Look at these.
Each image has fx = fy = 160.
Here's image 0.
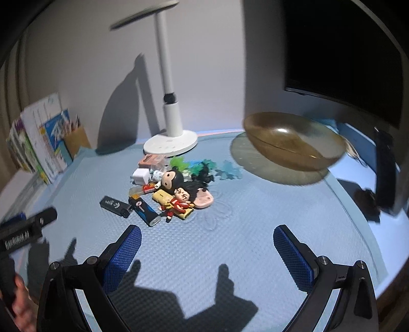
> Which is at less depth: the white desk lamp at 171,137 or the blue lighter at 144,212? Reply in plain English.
The blue lighter, it seems.
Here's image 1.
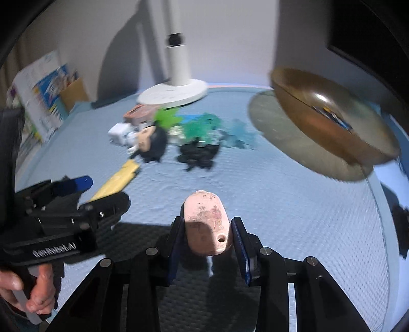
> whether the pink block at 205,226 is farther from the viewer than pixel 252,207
No
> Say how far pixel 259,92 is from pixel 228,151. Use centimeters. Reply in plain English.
Just about 19.5 cm.
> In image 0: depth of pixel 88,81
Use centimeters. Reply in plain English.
34.7 cm or so.
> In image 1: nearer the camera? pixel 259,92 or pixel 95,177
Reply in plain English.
Pixel 95,177 is nearer.
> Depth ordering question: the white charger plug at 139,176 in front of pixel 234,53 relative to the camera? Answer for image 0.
Yes
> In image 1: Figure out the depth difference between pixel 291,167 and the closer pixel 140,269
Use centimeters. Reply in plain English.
It's 10.6 cm deeper.
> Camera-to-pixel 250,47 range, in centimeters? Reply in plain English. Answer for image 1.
It's about 26.2 cm away.
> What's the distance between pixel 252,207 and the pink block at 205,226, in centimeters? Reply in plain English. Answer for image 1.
Just about 5.3 cm.
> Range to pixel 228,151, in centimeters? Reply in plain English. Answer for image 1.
Somewhere near 18.9 cm.
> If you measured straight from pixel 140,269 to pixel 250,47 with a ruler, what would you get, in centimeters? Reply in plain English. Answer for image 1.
My estimate is 42.9 cm.
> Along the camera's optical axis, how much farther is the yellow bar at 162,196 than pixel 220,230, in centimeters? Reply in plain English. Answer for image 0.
The yellow bar at 162,196 is 4.3 cm farther back.
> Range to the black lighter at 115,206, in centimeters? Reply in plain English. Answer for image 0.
25.1 cm from the camera.
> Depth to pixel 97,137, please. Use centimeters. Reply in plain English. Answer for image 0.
Around 49.2 cm.
